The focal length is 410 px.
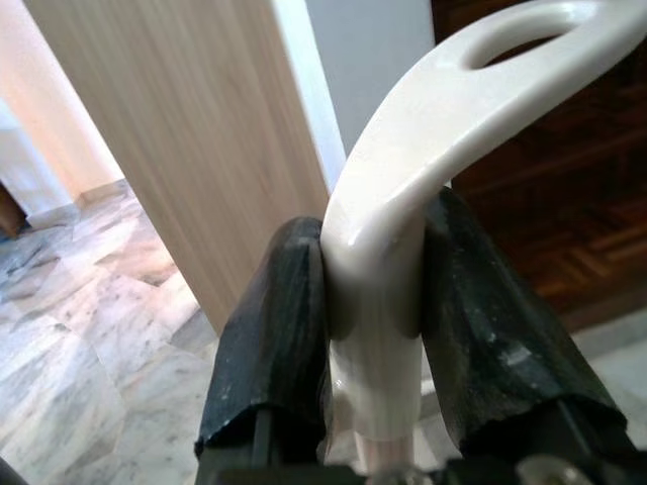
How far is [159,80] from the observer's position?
864 millimetres

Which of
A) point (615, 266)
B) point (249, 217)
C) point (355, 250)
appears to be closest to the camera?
point (355, 250)

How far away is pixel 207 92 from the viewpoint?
2.925 feet

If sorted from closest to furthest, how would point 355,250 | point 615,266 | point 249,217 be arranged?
point 355,250, point 615,266, point 249,217

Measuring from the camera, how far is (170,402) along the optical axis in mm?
1128

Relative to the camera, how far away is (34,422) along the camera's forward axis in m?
1.215

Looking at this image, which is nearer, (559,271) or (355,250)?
(355,250)

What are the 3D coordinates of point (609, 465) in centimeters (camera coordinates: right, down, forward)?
(5.5, 4.4, 7.9)

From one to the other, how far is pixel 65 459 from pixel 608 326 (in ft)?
4.410

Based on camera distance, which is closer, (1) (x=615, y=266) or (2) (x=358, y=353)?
(2) (x=358, y=353)

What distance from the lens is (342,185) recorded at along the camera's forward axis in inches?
2.88

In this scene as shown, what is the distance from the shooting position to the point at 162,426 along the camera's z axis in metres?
1.064

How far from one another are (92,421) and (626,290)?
1365mm

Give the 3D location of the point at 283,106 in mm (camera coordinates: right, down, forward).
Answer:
(-94, -301, 936)

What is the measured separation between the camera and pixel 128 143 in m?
0.921

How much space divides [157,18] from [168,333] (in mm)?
978

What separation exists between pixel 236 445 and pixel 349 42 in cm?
46.0

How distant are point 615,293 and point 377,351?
3.068 ft

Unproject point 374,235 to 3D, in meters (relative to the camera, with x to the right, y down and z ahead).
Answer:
(0.008, 0.000, 0.065)

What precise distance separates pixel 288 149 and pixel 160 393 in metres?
0.784

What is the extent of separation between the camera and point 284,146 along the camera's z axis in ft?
3.226

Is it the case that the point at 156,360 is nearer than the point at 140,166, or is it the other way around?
the point at 140,166

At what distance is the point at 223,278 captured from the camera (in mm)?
1150
